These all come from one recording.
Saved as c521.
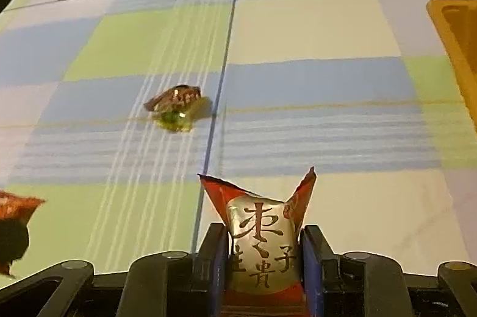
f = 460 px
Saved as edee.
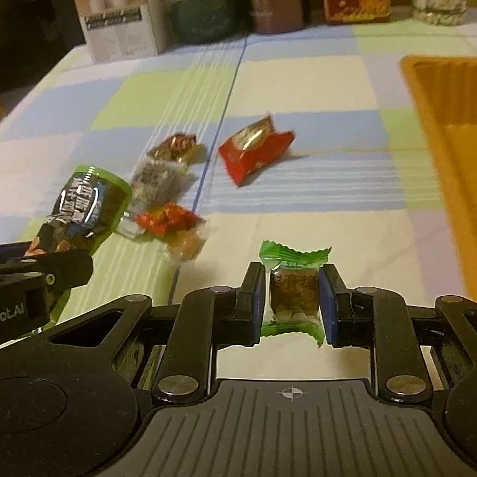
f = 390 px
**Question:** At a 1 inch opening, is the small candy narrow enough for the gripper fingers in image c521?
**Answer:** no

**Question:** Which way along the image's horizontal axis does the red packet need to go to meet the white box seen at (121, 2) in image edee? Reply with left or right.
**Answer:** left

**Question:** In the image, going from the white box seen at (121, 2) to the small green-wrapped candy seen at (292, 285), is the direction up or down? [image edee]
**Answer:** down

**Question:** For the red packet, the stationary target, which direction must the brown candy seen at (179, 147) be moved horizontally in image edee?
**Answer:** right

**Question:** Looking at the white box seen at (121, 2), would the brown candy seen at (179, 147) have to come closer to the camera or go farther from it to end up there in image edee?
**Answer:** farther

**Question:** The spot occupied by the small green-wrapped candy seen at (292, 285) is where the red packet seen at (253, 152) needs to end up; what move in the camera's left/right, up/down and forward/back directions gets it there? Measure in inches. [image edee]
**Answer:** 1.3 to the right, 2.4 down, 7.9 back

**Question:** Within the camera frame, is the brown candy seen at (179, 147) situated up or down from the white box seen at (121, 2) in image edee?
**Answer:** down

